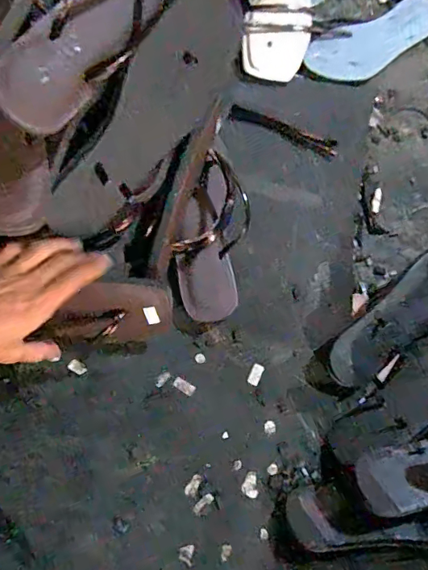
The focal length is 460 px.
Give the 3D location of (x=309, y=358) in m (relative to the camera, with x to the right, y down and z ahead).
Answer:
(0.110, 0.086, 0.533)

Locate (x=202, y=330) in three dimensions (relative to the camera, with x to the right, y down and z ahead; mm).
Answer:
(-13, 55, 540)

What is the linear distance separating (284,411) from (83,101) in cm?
37.0

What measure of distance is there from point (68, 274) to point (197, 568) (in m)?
0.32

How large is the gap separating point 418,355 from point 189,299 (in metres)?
0.27

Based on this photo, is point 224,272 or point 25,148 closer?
point 25,148

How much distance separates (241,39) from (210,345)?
43.4 centimetres

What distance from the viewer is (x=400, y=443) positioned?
46.8cm

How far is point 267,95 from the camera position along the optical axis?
666 millimetres

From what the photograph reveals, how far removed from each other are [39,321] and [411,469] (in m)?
0.38

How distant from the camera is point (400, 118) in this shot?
685 millimetres

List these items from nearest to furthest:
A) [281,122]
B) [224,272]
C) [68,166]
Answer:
[68,166], [224,272], [281,122]

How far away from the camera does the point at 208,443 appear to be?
507 millimetres

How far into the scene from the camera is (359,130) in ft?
2.19

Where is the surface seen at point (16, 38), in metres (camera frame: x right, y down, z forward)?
(-0.149, -0.185, 0.363)

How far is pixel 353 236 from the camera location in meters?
0.61

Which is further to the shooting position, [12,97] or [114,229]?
[114,229]

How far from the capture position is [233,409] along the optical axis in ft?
1.71

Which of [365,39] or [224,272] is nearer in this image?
[224,272]

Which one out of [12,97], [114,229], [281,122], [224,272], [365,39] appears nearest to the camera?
[12,97]

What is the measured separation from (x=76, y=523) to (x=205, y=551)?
136 millimetres

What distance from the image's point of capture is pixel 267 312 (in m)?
0.55

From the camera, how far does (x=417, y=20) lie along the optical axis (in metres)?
0.74
